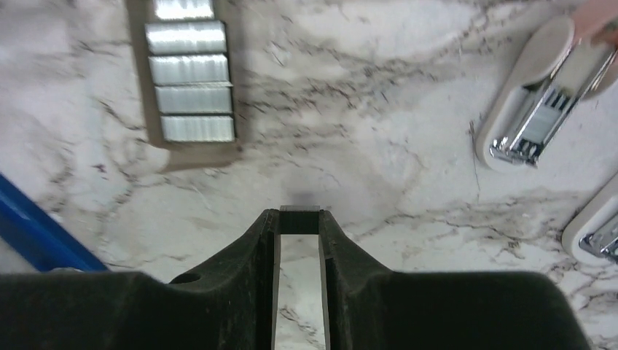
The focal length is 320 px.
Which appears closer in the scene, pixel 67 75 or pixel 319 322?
pixel 67 75

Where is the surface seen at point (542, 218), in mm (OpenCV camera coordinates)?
(124, 22, 167)

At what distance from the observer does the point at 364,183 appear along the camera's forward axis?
16.6 centimetres

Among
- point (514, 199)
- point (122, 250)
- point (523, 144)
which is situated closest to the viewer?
point (523, 144)

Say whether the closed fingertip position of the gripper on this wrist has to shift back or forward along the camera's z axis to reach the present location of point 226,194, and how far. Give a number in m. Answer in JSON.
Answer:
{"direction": "forward", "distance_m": 0.022}

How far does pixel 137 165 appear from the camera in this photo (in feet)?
0.553

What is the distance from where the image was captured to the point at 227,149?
0.508 feet

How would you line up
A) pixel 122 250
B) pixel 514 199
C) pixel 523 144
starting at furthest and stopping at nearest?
pixel 122 250 > pixel 514 199 > pixel 523 144

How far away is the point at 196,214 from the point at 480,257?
162mm

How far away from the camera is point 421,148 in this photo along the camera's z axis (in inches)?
6.20

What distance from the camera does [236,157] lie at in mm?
163

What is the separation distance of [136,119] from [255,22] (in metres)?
0.077

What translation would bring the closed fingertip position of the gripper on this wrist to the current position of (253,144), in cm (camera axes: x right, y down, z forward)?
(-2.4, -3.5, 1.2)

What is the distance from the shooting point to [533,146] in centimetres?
13.8

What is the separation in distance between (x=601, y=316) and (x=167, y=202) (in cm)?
26.2

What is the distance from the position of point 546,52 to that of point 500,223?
0.289 feet

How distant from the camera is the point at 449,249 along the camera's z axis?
0.579 ft

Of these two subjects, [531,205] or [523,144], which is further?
[531,205]

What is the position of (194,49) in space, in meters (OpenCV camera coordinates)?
(-0.052, -0.057, 0.140)

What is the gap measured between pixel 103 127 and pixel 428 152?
0.167 m

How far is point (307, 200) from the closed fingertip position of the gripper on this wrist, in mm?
22

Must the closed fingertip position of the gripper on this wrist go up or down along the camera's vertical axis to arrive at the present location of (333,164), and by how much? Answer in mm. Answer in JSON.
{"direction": "up", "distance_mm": 25}

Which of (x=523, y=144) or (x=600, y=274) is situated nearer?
(x=523, y=144)

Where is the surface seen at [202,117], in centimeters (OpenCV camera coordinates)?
(-5.2, -2.8, 15.1)

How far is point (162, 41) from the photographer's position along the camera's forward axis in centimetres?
13.9

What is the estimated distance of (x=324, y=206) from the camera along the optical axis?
17.1 cm

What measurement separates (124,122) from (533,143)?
195 millimetres
